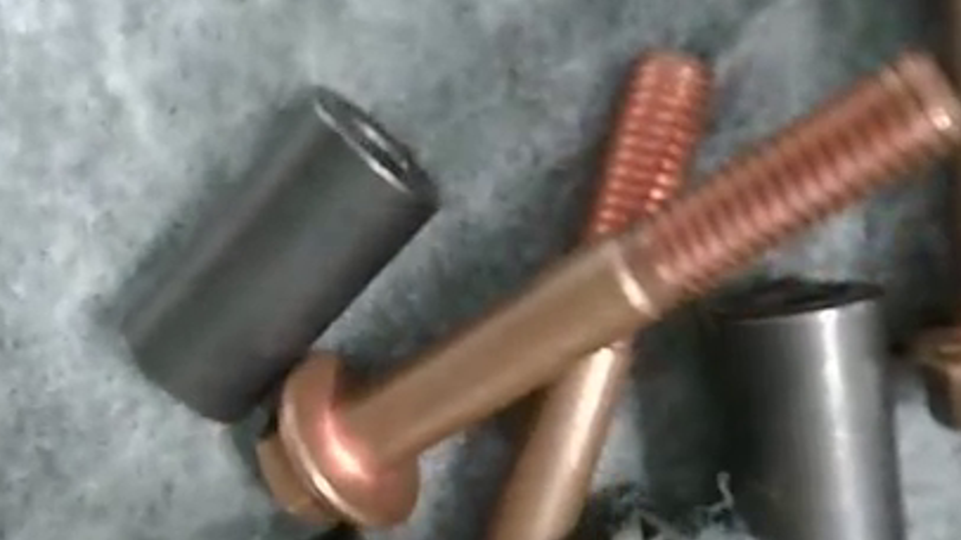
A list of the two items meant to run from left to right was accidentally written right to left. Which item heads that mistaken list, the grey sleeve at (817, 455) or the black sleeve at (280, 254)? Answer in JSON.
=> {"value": "the grey sleeve"}
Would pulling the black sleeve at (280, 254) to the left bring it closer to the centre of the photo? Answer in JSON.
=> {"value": "no"}
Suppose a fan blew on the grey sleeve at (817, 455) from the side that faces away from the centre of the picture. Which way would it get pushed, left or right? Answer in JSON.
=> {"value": "left"}
